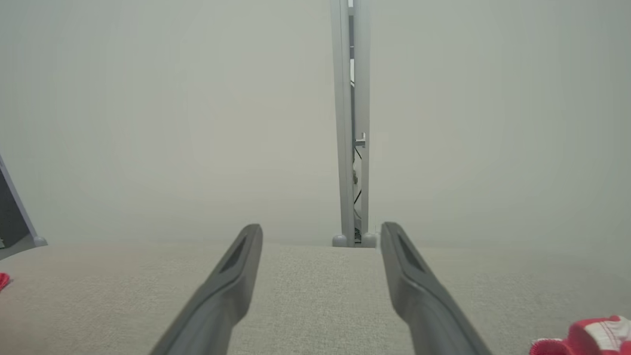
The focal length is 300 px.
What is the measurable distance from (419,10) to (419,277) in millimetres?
652

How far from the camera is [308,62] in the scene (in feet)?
2.150

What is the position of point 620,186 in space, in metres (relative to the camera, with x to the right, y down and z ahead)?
(0.671, 0.017, 0.618)

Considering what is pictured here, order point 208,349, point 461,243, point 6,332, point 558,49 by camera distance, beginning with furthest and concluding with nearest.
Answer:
point 461,243 > point 558,49 > point 6,332 > point 208,349

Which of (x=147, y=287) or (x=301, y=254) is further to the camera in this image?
(x=301, y=254)

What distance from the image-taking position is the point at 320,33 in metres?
0.636

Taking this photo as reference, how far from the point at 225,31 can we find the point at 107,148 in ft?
1.438

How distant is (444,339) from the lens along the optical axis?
0.060 m

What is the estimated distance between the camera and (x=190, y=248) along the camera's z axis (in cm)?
50.9

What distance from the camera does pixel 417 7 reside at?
23.58 inches

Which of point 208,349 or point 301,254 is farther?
point 301,254

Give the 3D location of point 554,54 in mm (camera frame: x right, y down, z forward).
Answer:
(464, -240, 577)

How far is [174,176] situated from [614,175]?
1033 mm

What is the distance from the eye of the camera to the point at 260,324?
0.999 feet

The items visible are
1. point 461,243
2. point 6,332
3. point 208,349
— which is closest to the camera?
point 208,349

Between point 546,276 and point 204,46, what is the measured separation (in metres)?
0.757

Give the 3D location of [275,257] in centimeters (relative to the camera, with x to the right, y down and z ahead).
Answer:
(-6.3, 12.5, 45.0)

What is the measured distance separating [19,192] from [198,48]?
72.7 cm

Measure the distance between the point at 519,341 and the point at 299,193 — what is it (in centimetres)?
55.1

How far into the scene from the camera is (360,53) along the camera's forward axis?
643 mm

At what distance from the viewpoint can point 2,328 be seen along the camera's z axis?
1.057 feet

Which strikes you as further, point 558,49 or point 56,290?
point 558,49

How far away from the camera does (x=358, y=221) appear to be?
0.770 m
